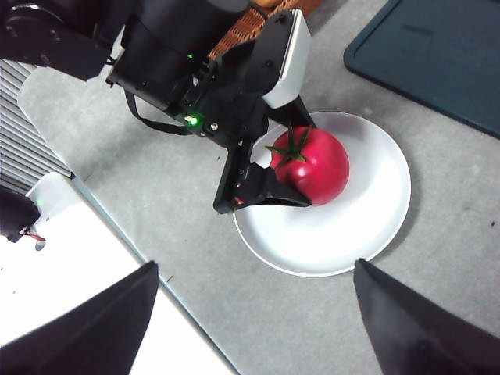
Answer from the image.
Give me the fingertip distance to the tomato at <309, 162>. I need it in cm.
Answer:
approx 20.0 cm
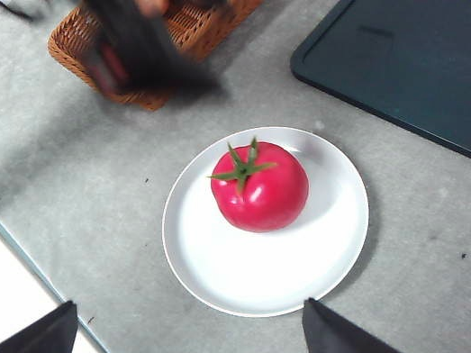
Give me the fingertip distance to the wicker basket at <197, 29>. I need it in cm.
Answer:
approx 37.3 cm
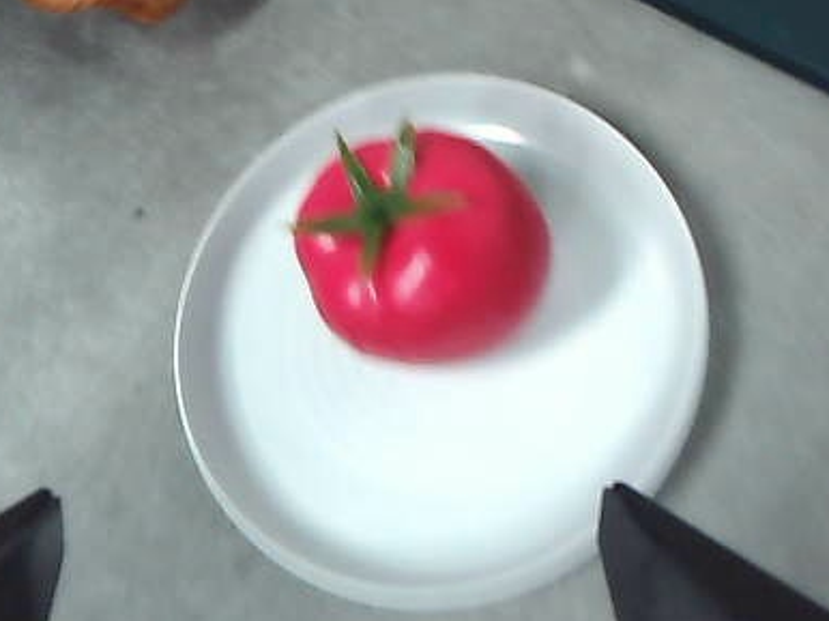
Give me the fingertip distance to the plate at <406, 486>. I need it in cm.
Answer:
approx 21.2 cm
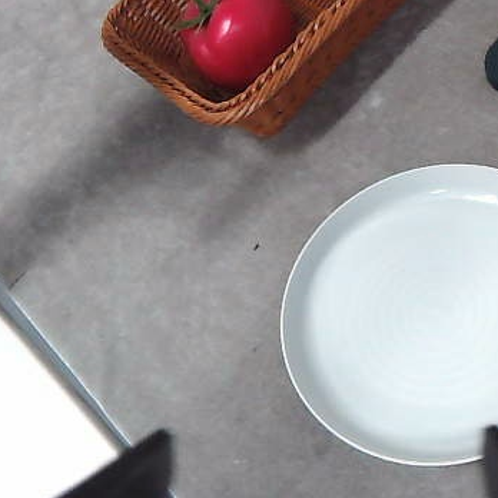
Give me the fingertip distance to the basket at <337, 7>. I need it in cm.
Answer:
approx 37.6 cm
